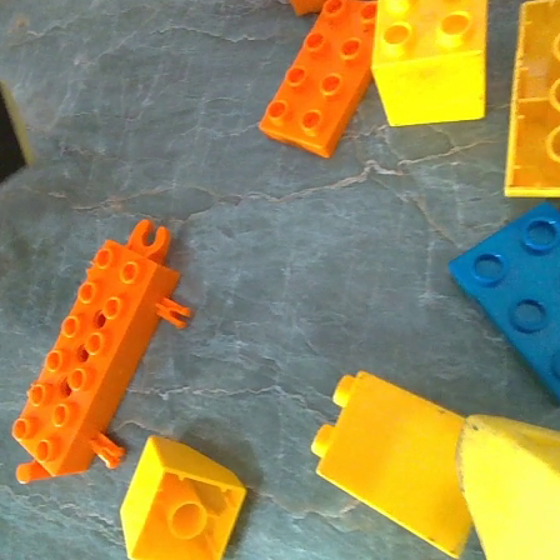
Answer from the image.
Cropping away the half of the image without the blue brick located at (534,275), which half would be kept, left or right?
right
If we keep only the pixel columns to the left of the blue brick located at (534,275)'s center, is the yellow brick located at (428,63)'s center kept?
yes
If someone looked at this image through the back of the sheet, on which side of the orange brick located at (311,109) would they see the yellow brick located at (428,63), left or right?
left
